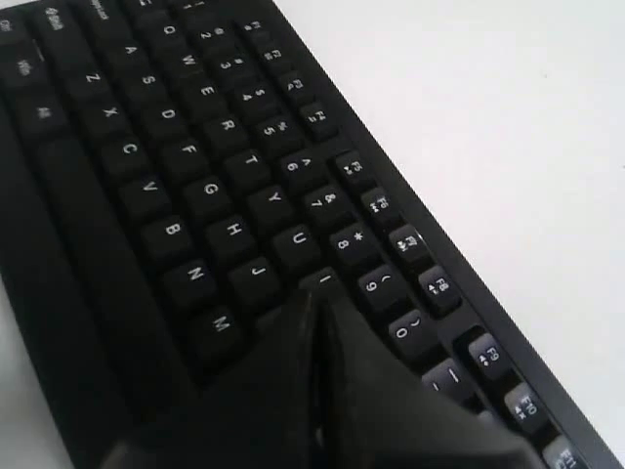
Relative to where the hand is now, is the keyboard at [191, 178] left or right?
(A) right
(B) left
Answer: B
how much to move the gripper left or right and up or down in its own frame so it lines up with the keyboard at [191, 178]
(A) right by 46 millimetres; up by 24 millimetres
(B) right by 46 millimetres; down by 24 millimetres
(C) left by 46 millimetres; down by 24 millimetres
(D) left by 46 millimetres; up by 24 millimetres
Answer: D
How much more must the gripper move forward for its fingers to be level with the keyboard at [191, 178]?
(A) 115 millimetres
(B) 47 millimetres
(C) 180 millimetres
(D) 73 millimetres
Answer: D
